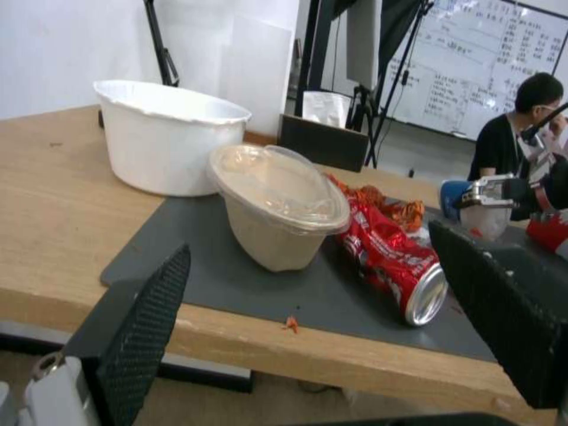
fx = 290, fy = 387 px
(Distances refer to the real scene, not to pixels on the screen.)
> How much distance lies between the spot at pixel (126, 165) and the spot at pixel (164, 155), point to point? No need to be exact.
About 0.06m.
> depth of the spot at pixel (139, 216)
No need to be exact.
Close to 0.35m.
> Find the distance between the spot at pixel (234, 199) and the camera. No need to be exact.
About 0.27m.
> How far do you reckon the spot at pixel (139, 216) is from the spot at pixel (79, 251)? No need to be exact.
I get 0.08m.
> Estimate depth: the spot at pixel (164, 155). No need to be exact.
Estimated at 0.38m.
> The spot at pixel (389, 116) or the spot at pixel (79, 251), farther from camera?
The spot at pixel (389, 116), it's more distant.
